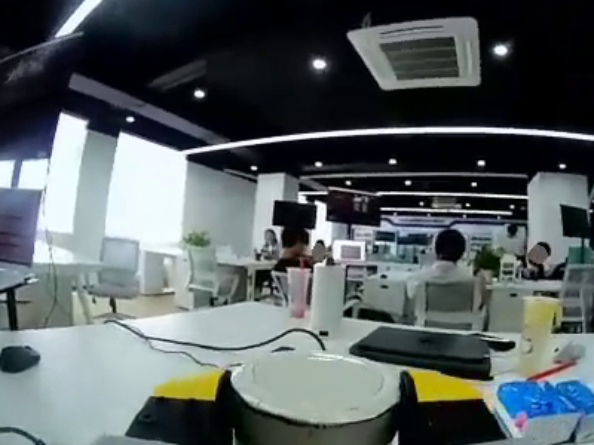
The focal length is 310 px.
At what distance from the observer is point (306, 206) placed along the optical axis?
13.671 feet

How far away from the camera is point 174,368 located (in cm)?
54.4

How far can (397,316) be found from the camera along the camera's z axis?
98.53 inches

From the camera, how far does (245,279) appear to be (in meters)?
3.786

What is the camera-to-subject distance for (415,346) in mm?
692

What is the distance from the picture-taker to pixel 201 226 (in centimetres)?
588.9

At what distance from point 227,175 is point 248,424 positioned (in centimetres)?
670.5

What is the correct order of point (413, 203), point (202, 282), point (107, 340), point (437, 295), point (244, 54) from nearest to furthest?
point (107, 340), point (437, 295), point (244, 54), point (202, 282), point (413, 203)

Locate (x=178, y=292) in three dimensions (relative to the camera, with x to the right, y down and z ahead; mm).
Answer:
(-1553, 912, 3835)

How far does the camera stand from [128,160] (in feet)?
15.285

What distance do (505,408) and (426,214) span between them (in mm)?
5592

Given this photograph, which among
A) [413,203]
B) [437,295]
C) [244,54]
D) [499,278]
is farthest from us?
[413,203]

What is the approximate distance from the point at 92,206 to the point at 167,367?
177.91 inches

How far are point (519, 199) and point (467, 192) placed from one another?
1110 millimetres

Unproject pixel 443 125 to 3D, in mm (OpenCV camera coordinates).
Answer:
(1851, -1260, 3564)

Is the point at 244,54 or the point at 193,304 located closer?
the point at 244,54

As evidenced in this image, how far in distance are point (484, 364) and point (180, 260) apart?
3921 mm

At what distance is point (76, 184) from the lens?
147.73 inches

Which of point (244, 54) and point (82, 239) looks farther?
point (82, 239)

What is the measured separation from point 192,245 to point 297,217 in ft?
4.681

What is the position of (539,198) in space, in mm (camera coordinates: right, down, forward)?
(4095, -454, 4142)

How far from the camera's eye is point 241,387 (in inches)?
3.47

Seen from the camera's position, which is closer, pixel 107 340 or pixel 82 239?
pixel 107 340
